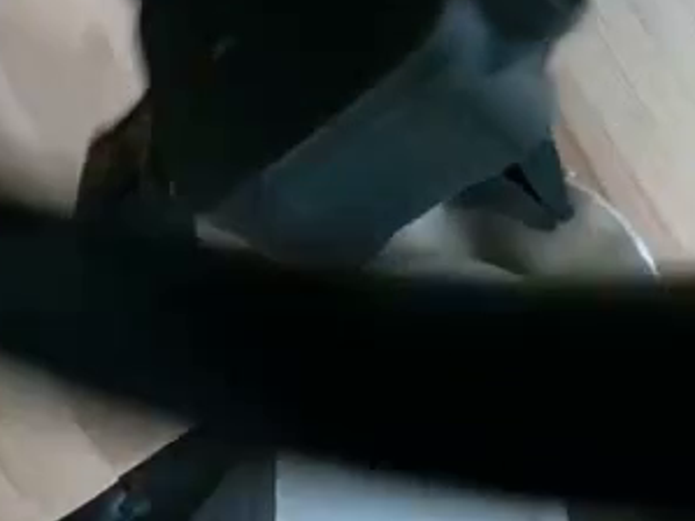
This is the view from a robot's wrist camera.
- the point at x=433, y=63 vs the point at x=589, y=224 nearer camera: The point at x=433, y=63
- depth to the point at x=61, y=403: 28.6 centimetres
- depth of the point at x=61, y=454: 28.9 centimetres
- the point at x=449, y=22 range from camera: 8.4 centimetres
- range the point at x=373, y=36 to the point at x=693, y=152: 17.0 centimetres
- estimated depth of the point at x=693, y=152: 22.4 centimetres
